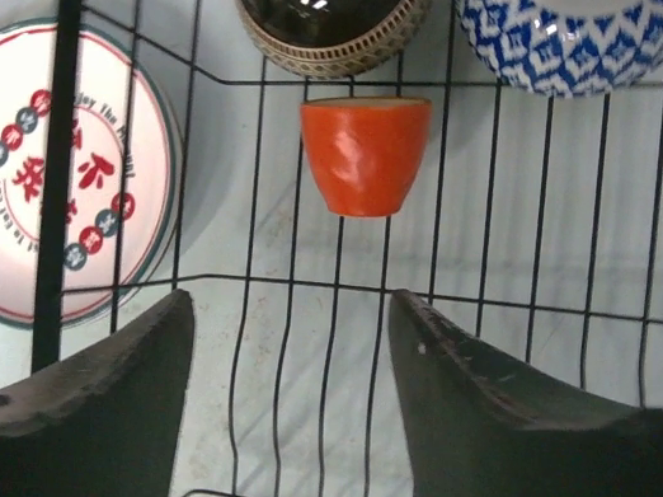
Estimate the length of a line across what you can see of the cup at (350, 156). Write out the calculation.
Physical span ≈ 5.4 cm
Edges: (308, 156), (422, 156)
Span in the image = 422 - 308 = 114 px
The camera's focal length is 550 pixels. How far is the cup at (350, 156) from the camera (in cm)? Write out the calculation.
Depth = focal length × physical span / span in the image = 550 × 5.4 / 114 = 26.1 cm
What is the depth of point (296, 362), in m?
0.336
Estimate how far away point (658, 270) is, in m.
0.281
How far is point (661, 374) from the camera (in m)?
0.280
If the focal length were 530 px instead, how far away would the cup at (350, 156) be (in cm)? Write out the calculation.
Depth = focal length × physical span / span in the image = 530 × 5.4 / 114 = 25.1 cm
